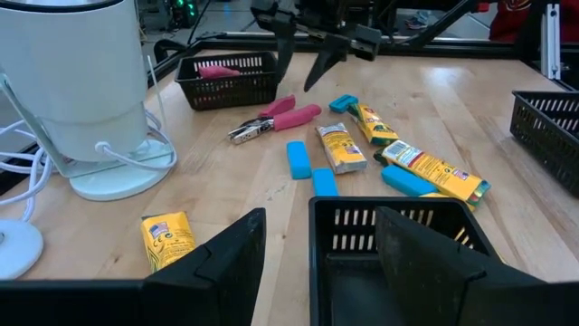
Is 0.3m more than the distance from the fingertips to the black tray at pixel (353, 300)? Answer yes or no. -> yes
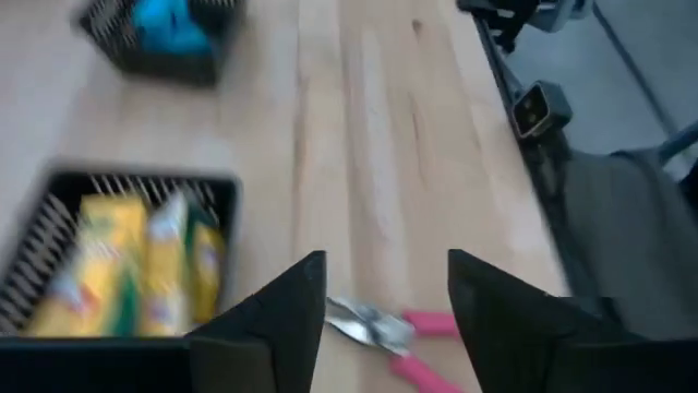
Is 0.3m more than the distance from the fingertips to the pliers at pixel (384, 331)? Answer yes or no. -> yes
